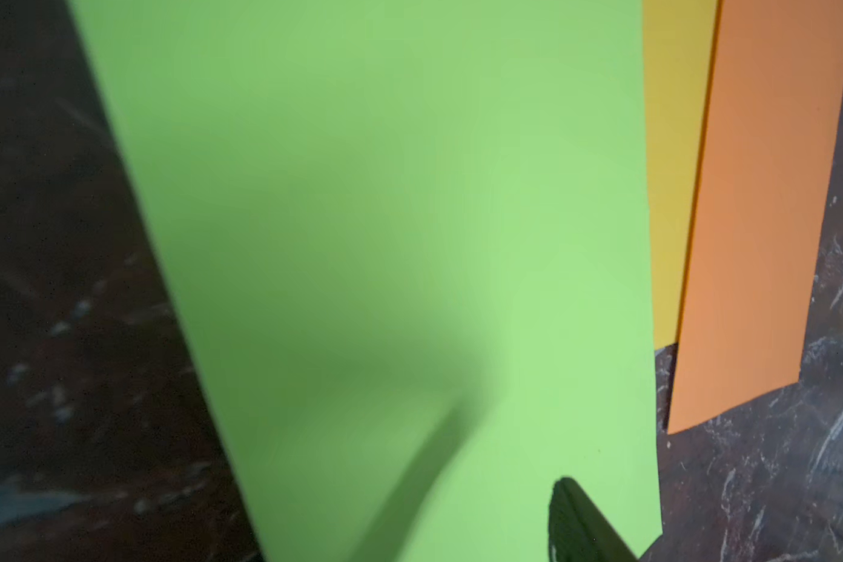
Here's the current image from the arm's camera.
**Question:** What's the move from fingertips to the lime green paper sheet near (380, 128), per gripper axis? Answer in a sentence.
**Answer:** You'd move 1.4 cm to the left, 7.2 cm up and 3.3 cm forward.

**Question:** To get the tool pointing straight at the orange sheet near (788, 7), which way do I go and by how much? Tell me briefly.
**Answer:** 16.0 cm to the right and 10.3 cm up, roughly.

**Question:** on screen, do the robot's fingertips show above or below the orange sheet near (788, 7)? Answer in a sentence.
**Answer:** The robot's fingertips appear below the orange sheet near (788, 7) in the image.

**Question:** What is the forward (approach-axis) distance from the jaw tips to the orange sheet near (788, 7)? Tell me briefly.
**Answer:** The orange sheet near (788, 7): 15.5 cm.

